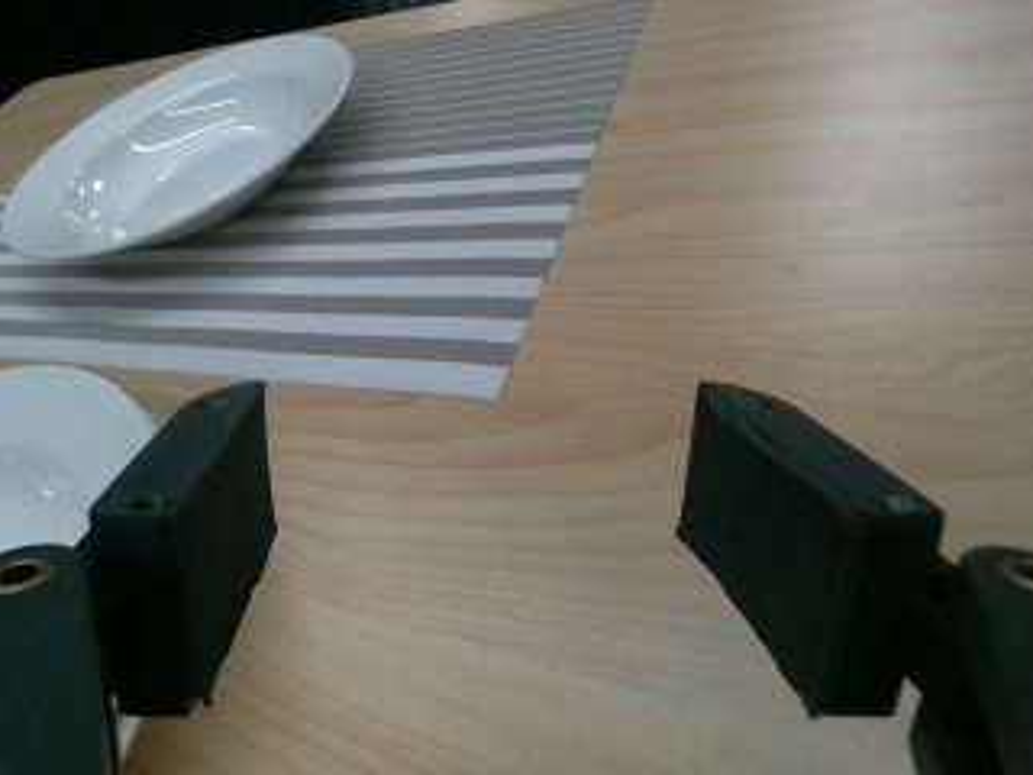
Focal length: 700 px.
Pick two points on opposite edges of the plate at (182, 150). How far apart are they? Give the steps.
Real size ≈ 19.7 cm
Opposite edges: (6, 241), (350, 69)
Size in pixels = √((350 - 6)² + (241 - 69)²) = 385 px
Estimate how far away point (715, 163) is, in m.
0.28
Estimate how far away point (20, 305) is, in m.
0.39
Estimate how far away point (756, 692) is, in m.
0.15
